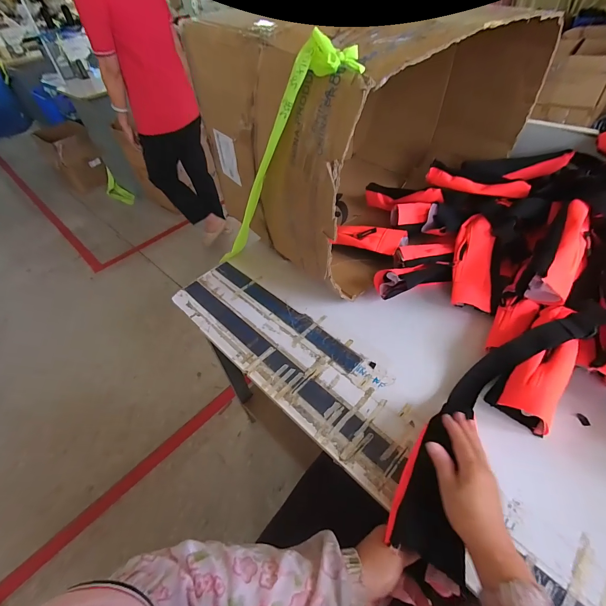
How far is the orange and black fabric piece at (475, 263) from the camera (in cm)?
65.1
